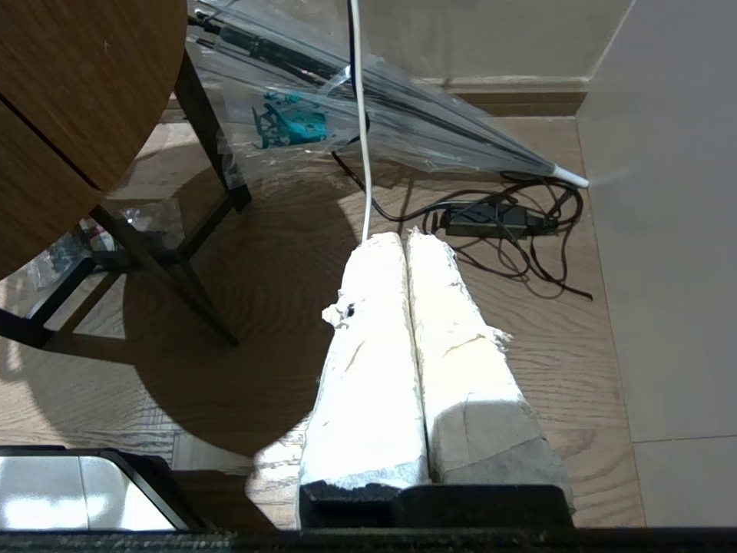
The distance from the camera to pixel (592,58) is 0.71 m.
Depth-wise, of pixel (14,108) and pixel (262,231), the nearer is pixel (14,108).
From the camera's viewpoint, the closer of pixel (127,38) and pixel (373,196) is pixel (127,38).
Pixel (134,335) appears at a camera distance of 0.70 m.
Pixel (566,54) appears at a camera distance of 0.70 m.
